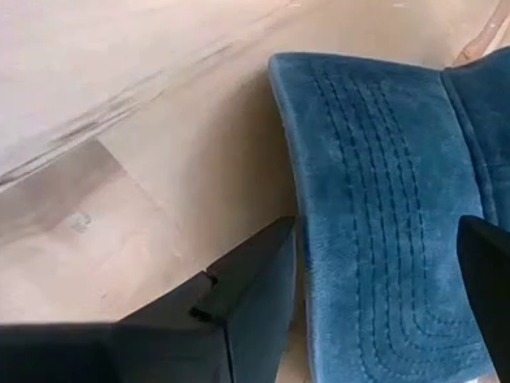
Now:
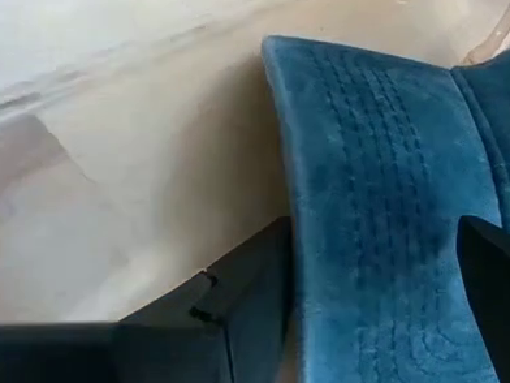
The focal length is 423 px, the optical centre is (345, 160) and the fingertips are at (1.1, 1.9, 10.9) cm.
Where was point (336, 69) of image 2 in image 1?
[334, 87]
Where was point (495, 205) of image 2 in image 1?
[477, 201]
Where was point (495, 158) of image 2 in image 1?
[477, 159]
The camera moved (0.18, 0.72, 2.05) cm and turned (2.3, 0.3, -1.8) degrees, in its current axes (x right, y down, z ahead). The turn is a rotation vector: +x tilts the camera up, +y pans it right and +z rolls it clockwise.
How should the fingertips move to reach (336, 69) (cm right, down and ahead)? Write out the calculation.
Same point in image 1: (334, 87)
Lens distortion: small
Corrected for the turn = (334, 87) rotated by (-2.3, -0.3, 1.8) degrees = (334, 104)
Parallax in y = 104 - 69 = 35 px
Pixels from centre = 104 - 160 = -56 px
Depth = (focal length × move down - pixels from centre × move ahead) / parallax = (423 × 0.72 - (-56) × 2.05) / 35 = (304.56 - (-114.8)) / 35 = 419.36 / 35 = 12.0 cm
Right of the camera = (x - centre x) × depth / focal length = (336 - 345) × 12.0 / 423 = -0.3 cm
Down from the camera = (y - centre y) × depth / focal length = (69 - 160) × 12.0 / 423 = -2.6 cm
From the fingertips = (right, down, depth) - fingertips = (-0.3, -2.6, 12.0) - (1.1, 1.9, 10.9) = (-1.4, -4.5, 1.1) cm
Between the fingers? no
